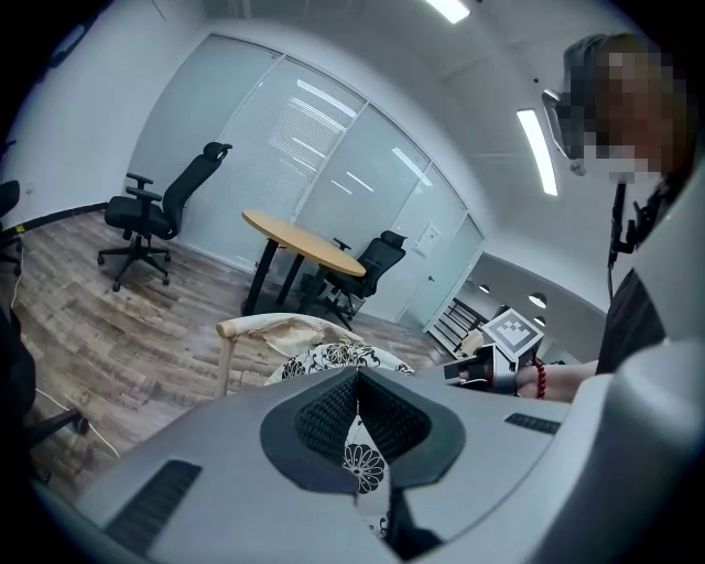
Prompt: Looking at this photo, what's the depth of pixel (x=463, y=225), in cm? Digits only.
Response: 248.6

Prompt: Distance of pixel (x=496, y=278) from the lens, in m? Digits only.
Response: 4.637

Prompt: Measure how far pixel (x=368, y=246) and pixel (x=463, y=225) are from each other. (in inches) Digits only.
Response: 71.7

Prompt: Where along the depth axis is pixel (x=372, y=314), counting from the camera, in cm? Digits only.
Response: 261.9

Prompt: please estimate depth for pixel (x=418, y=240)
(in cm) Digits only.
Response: 230.6

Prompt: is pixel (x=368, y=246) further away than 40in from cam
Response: yes

